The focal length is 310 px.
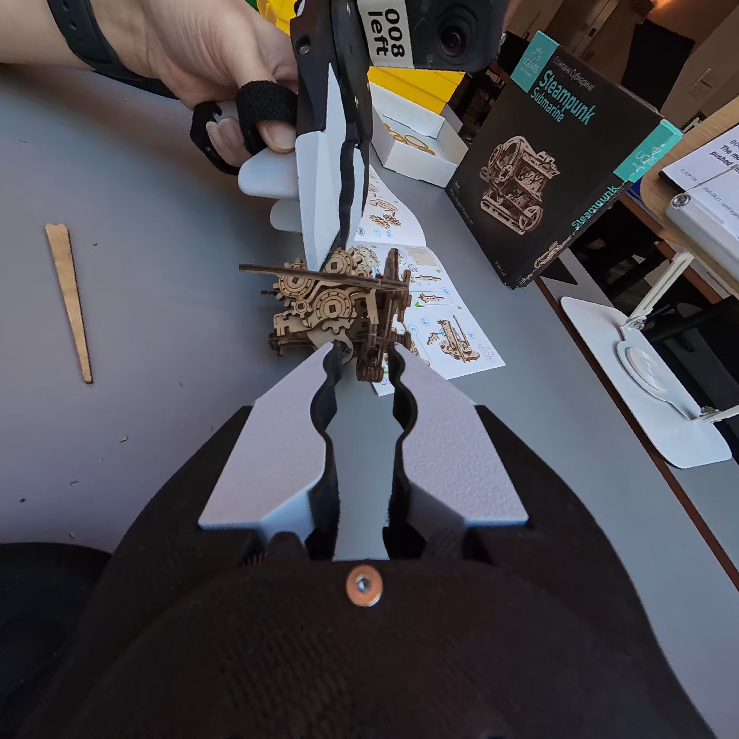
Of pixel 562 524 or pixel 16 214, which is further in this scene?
pixel 16 214

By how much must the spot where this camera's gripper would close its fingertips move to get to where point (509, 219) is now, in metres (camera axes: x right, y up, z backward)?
(0.161, 0.158, -0.201)

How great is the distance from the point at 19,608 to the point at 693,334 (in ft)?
4.870

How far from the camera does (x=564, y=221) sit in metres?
0.302

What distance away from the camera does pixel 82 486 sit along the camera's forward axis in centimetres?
12.1

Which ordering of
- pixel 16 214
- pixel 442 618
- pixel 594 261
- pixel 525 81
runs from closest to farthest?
pixel 442 618
pixel 16 214
pixel 525 81
pixel 594 261

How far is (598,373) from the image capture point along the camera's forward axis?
0.342 m

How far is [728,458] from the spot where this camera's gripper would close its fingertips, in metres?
0.466

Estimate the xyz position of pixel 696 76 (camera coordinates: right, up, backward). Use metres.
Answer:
(3.578, 3.208, -3.389)

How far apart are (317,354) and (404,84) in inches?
22.71

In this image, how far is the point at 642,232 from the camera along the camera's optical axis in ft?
5.235

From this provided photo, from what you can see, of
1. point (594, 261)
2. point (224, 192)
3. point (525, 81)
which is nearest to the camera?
point (224, 192)

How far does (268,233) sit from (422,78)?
0.449 metres

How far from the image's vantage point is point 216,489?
70mm

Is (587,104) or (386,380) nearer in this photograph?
(386,380)

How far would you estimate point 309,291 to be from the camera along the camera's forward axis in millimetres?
157

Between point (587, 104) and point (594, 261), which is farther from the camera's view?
point (594, 261)

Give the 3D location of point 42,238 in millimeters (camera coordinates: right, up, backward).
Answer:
(-177, 71, -168)

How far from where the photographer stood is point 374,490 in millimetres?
168

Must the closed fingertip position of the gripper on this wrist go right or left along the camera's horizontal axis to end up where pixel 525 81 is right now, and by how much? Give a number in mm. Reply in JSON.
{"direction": "right", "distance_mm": 168}

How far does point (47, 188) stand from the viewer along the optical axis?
18.5 centimetres

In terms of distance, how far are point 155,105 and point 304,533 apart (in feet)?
1.245

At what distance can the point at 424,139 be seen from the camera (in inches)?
21.02

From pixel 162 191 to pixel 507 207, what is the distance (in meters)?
0.339

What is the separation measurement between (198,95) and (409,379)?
0.229 meters

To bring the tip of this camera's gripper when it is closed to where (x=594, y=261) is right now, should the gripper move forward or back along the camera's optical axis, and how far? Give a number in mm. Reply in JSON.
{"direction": "forward", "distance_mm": 1837}

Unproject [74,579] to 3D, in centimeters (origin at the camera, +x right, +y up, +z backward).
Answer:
(-9.1, -6.5, -9.6)
